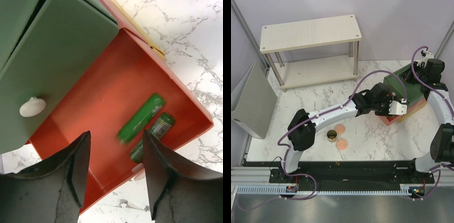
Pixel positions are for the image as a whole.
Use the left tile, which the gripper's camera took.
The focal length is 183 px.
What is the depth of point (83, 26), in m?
0.117
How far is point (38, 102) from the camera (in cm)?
14.9
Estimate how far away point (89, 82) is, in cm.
24.9
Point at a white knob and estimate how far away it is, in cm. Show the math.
Pixel: (32, 106)
Opposite edges: (22, 116), (42, 99)
Apparent span = √((42 - 22)² + (116 - 99)²) = 26 px
True span ≈ 2.2 cm
Depth = focal length × true span / apparent span = 183 × 2.2 / 26 = 15.5 cm
